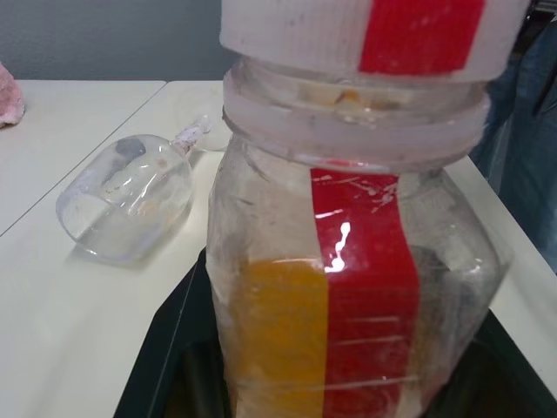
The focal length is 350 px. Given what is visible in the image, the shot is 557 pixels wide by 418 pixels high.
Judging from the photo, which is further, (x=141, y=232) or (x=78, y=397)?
(x=141, y=232)

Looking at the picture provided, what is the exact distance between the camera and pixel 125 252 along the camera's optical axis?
9.66 inches

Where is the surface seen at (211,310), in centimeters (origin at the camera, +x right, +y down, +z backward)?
(-1.3, 1.9, -6.4)

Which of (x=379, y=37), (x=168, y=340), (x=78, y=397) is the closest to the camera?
(x=168, y=340)

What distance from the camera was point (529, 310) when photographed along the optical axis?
0.693 ft

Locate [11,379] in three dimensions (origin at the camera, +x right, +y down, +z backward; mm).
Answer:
(-141, 88, -178)

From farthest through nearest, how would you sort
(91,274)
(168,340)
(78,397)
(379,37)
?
(91,274) → (78,397) → (379,37) → (168,340)

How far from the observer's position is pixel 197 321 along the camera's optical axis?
62 millimetres

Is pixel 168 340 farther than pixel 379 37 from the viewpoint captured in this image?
No

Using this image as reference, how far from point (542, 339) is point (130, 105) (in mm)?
512

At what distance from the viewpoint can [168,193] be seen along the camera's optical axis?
10.33 inches

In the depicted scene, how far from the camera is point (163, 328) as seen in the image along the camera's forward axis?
62 millimetres

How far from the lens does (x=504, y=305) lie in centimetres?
21.5

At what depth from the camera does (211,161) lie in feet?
1.14

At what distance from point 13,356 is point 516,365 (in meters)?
0.23

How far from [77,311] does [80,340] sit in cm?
2.3

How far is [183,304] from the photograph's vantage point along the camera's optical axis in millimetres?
66

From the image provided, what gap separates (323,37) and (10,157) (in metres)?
0.42

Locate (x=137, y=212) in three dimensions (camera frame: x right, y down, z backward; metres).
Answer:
(-0.103, 0.000, -0.248)

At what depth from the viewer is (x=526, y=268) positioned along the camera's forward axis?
238 mm

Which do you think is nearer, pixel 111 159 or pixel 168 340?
pixel 168 340

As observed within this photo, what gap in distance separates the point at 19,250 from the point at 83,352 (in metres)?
0.12

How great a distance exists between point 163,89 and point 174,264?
38.5 centimetres
